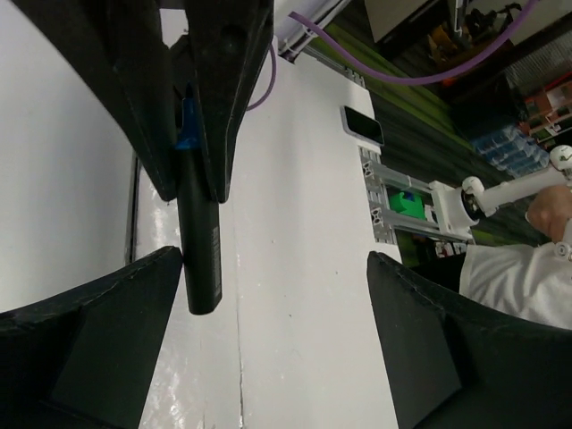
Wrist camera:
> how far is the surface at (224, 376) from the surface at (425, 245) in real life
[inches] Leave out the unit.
94.2
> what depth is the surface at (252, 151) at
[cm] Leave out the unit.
63.2
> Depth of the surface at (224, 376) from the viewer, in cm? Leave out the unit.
46.3
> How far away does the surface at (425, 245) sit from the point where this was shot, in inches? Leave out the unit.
101.6
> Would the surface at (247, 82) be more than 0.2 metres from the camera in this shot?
No
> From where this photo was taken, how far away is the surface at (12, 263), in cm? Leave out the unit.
35.9
